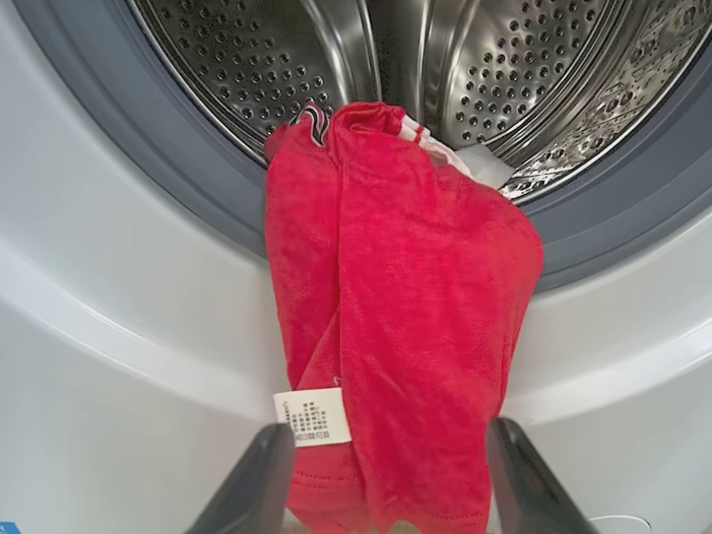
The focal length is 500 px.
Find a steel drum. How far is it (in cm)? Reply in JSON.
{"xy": [446, 55], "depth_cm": 48.0}
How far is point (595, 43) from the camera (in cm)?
48.5
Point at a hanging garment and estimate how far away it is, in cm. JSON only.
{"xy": [395, 299], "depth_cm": 19.3}
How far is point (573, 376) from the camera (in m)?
0.289
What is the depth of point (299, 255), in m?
0.192
